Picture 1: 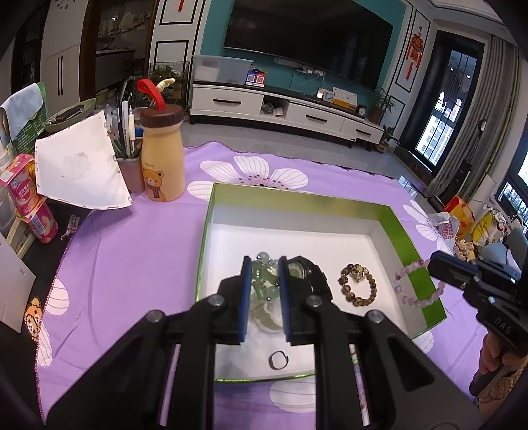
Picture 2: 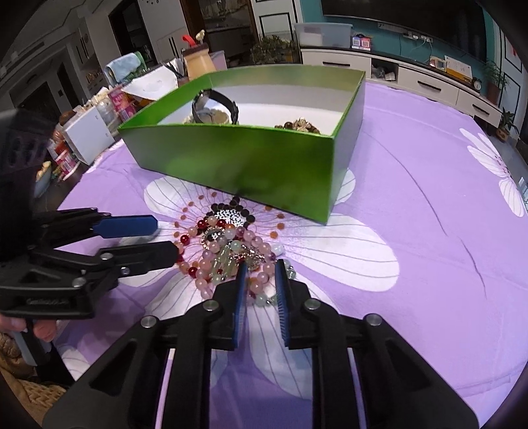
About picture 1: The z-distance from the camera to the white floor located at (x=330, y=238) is 12 inches.
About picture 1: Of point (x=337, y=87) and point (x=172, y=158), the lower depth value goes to point (x=172, y=158).
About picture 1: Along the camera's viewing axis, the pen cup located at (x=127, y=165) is 10 inches out.
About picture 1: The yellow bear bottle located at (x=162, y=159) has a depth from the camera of 10 inches.
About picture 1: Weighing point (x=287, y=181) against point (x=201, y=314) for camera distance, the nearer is point (x=201, y=314).
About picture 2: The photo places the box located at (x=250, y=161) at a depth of 5 inches.
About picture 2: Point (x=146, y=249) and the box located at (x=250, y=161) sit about 4 inches from each other.
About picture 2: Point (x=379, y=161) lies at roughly 7 inches from the camera.
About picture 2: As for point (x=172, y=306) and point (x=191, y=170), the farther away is point (x=191, y=170).
